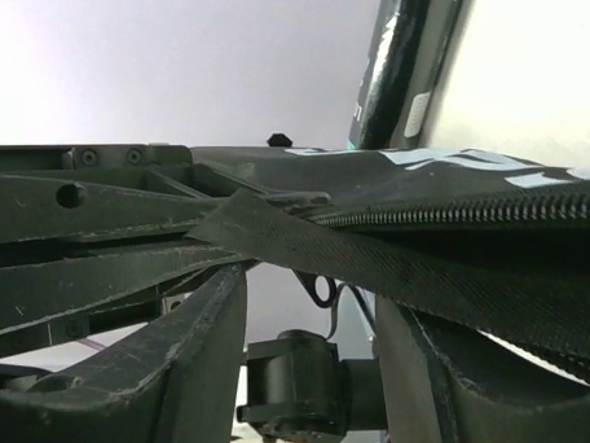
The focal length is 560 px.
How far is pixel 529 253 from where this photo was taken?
0.097 metres

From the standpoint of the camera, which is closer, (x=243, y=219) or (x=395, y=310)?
(x=395, y=310)

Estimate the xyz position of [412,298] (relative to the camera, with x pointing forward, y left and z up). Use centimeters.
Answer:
(11.2, -2.4, -1.5)

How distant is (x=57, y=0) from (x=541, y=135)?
19.06 inches

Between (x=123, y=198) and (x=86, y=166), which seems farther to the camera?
(x=86, y=166)

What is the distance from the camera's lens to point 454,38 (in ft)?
1.559

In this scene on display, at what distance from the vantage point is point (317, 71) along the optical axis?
63.9 centimetres

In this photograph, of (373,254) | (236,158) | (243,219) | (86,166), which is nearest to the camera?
(373,254)

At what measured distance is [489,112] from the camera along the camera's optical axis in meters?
0.411

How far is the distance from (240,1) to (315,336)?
351 mm

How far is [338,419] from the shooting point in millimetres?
472

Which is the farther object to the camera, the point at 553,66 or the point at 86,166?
the point at 553,66

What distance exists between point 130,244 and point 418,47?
37.0cm

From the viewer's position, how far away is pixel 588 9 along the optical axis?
0.305 meters

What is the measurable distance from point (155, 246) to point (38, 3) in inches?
19.40

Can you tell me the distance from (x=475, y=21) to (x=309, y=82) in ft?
0.790

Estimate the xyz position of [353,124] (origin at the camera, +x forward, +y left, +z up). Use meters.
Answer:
(0.550, -0.059, 0.095)

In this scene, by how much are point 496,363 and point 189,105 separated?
0.607 meters

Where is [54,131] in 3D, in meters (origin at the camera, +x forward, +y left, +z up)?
(0.658, 0.276, 0.104)

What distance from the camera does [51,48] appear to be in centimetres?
59.7

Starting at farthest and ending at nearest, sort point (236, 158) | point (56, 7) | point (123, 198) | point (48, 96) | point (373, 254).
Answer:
point (48, 96) → point (56, 7) → point (236, 158) → point (123, 198) → point (373, 254)

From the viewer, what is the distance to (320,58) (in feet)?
2.071

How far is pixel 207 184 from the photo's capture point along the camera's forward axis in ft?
0.755
